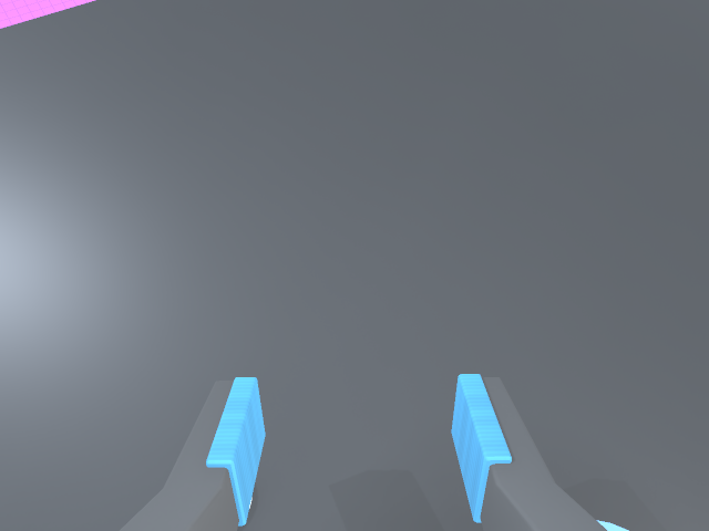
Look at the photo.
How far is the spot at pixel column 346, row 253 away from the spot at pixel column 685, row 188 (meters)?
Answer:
0.17m
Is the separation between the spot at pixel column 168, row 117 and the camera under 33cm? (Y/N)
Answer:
Y
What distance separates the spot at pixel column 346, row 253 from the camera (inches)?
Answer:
7in
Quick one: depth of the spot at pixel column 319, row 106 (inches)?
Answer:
8in
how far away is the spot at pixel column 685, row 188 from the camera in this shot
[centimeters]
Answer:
21cm
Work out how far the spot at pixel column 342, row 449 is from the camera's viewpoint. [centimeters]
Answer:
15cm
